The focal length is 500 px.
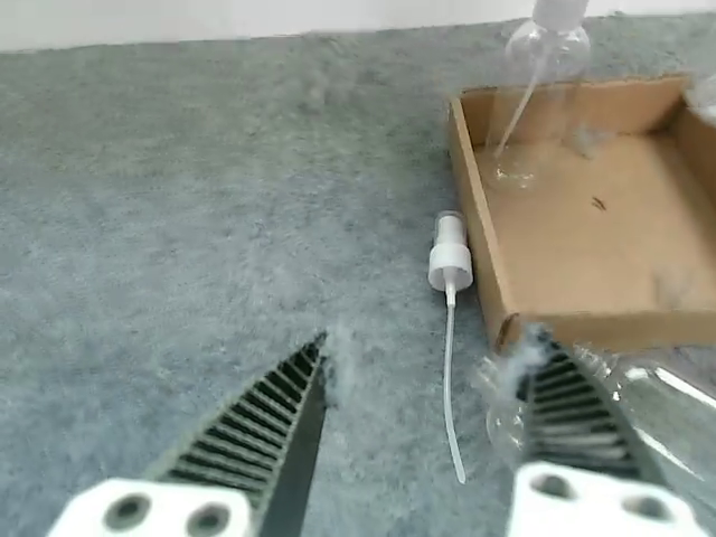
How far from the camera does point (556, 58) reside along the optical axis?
9.47 inches

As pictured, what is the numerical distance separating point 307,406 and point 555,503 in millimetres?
53

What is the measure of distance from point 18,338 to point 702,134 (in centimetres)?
40.1

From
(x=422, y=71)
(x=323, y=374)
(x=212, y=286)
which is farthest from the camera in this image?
(x=422, y=71)

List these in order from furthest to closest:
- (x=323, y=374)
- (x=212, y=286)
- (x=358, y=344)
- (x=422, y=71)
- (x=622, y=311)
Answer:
1. (x=422, y=71)
2. (x=212, y=286)
3. (x=358, y=344)
4. (x=622, y=311)
5. (x=323, y=374)

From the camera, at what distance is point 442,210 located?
302 millimetres

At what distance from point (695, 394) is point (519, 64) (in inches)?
7.03

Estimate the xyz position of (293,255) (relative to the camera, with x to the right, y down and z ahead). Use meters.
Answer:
(-0.036, -0.007, 0.289)

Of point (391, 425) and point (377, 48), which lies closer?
point (391, 425)

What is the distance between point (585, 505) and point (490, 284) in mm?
171

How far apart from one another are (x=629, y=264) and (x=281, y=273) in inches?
7.44

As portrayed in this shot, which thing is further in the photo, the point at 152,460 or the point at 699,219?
the point at 699,219

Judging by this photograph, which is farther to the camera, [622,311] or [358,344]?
[358,344]

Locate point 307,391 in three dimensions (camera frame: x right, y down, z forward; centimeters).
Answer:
(-1.1, 2.7, 11.0)

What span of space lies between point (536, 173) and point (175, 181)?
227mm

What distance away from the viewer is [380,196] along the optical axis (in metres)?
0.311

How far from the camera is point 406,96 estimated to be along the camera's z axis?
36.2 cm

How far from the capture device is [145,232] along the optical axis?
0.997 feet

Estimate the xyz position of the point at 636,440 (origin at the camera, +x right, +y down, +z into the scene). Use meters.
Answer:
(0.048, 0.030, 0.087)

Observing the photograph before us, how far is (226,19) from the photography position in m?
0.402

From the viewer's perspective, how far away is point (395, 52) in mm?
392

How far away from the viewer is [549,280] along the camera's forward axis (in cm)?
27.0

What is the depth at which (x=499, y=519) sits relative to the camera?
0.210m
